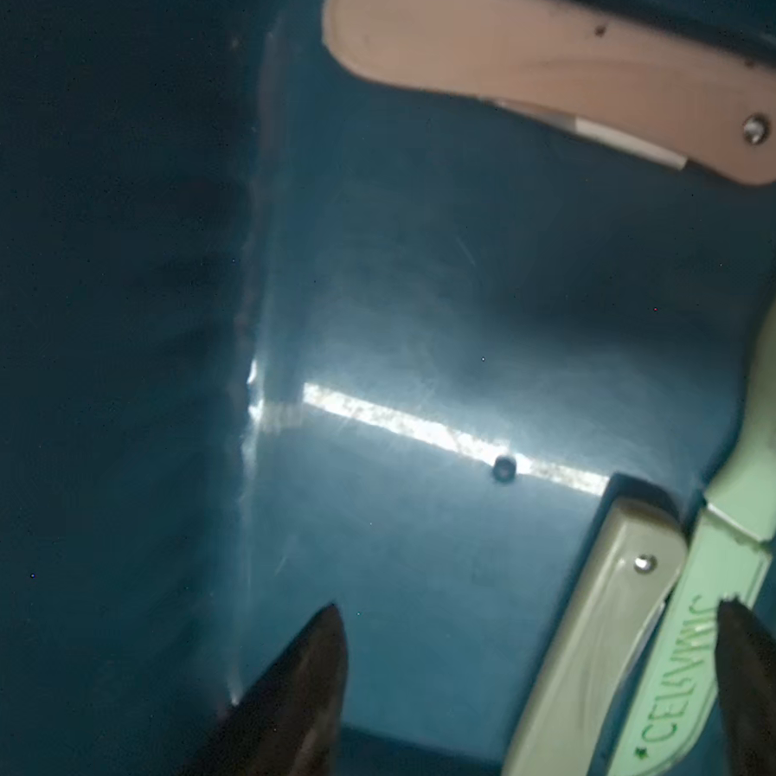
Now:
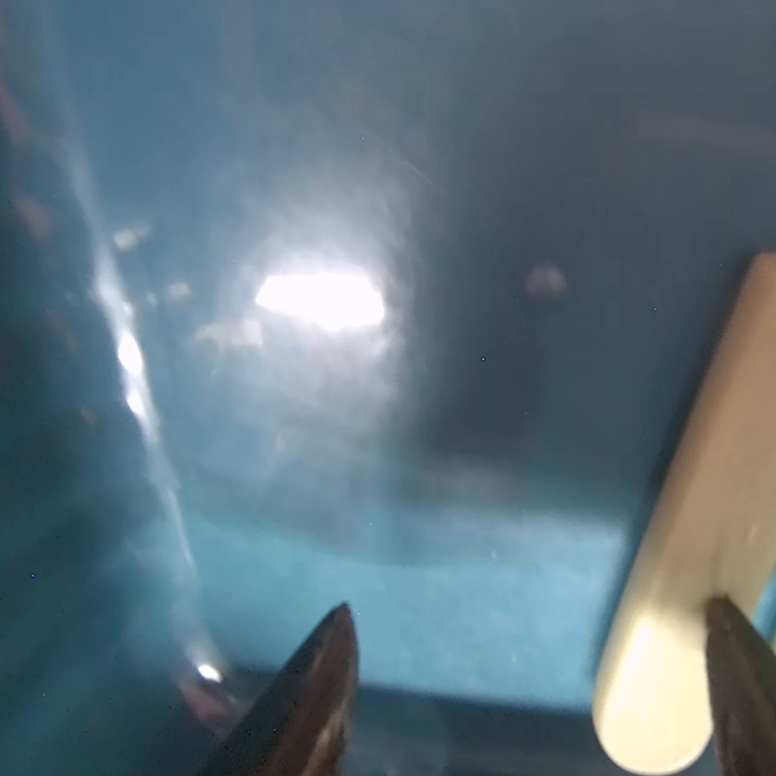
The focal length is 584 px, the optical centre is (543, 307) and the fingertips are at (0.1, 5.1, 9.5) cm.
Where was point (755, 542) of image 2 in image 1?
[608, 668]
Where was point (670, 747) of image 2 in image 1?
out of view
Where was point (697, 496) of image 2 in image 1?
[578, 633]
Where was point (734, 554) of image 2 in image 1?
[596, 674]
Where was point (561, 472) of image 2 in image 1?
[499, 585]
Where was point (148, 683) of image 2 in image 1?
[197, 698]
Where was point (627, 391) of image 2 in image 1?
[544, 540]
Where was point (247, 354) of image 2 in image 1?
[320, 480]
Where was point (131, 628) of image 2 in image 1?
[197, 656]
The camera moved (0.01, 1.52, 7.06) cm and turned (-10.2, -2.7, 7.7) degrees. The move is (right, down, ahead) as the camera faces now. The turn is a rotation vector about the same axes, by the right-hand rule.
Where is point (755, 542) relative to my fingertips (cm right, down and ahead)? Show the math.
Same point in image 1: (608, 668)
Lens distortion: small
Corrected for the turn = (608, 668) rotated by (10.2, 2.7, -7.7) degrees = (667, 527)
Parallax in x = 667 − 755 = -88 px
Pixels from centre = 667 − 543 = 124 px
Depth = (focal length × move right − pixels from centre × move ahead) / parallax = (584 × 0.01 − 124 × 7.06) / (-88) = (5.84 − 875.44) / (-88) = -869.6 / (-88) = 9.9 cm
Right of the camera ≈ 3.6 cm
Down from the camera ≈ 3.7 cm
From the fingertips = (right, down, depth) − fingertips = (3.6, 3.7, 9.9) − (0.1, 5.1, 9.5) = (3.5, -1.4, 0.4) cm
Between the fingers? maybe
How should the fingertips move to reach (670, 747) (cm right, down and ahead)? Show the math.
Same point in image 1: out of view, so can't triangulate
Depth by eye ≈ 11.2 cm
Right of the camera ≈ 2.4 cm
Down from the camera ≈ 7.9 cm
From the fingertips = (right, down, depth) − fingertips = (2.4, 7.9, 11.2) − (0.1, 5.1, 9.5) = (2.3, 2.8, 1.7) cm
Between the fingers? no
